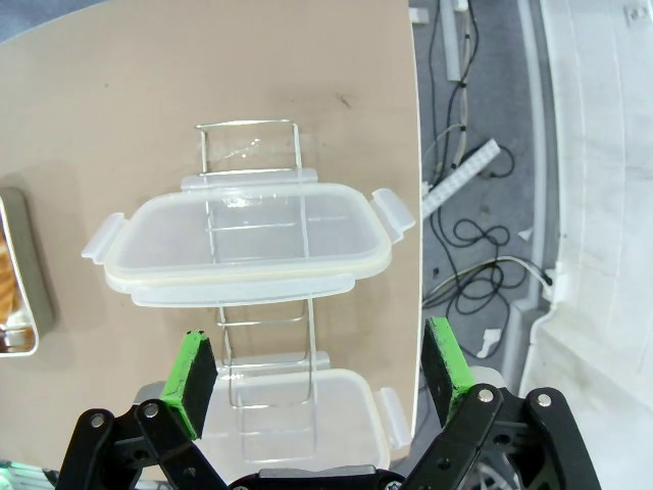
How far does pixel x=358, y=50 sit from pixel x=362, y=115?
A: 1.7in
B: 7.0in
C: 4.3in
D: 2.7in
D

Work out whether pixel x=241, y=280 or pixel x=561, y=291 is the more distant one.
A: pixel x=561, y=291
B: pixel x=241, y=280
A

From this vantage point, how far off is the floor at x=479, y=287?
A: 125.2in
B: 57.1in
C: 274.8in
B

How far is pixel x=362, y=115 from where the picture was taken?
A: 13.5in
B: 9.4in
A

Compared with pixel x=530, y=351, is pixel x=273, y=129 closer to the camera?
A: Yes
B: No
A

Please estimate how far the floor at x=479, y=287 lies from pixel x=530, y=351.
A: 9.2in
B: 18.1in
C: 35.5in
B

need distance pixel x=561, y=291 to pixel x=58, y=175
A: 41.1in
B: 64.2in
C: 26.3in
D: 100.3in
B

Depth estimate for pixel x=358, y=50, please.
A: 48.3in
B: 20.1in
C: 31.1in
D: 12.9in
D

